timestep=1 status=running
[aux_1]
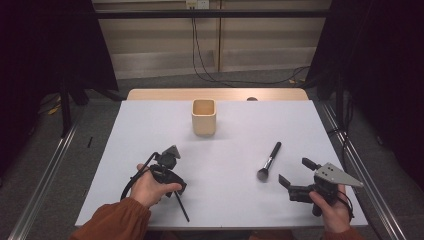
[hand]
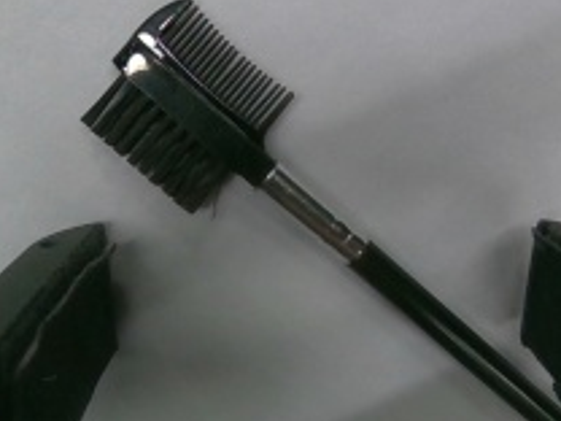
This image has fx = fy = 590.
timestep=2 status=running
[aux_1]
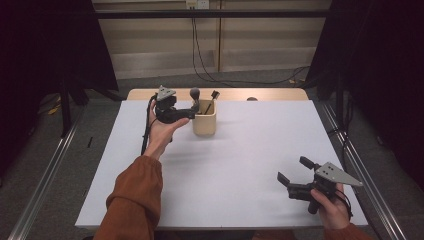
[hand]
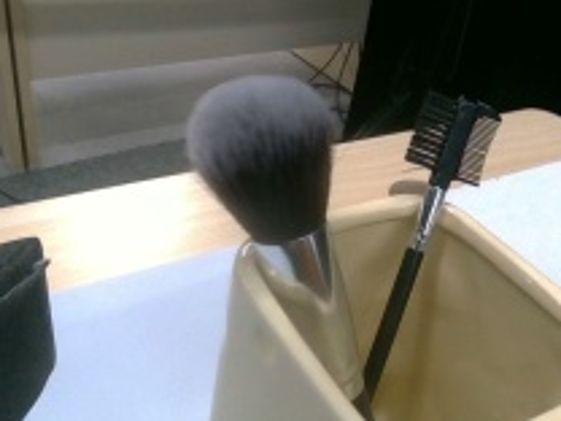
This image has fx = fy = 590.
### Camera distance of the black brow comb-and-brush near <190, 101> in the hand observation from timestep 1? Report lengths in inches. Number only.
3.5

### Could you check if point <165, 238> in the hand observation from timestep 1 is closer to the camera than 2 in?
No

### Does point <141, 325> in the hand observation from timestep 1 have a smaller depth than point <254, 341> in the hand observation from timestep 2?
Yes

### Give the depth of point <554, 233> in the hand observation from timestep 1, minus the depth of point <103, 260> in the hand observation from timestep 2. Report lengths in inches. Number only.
-9.4

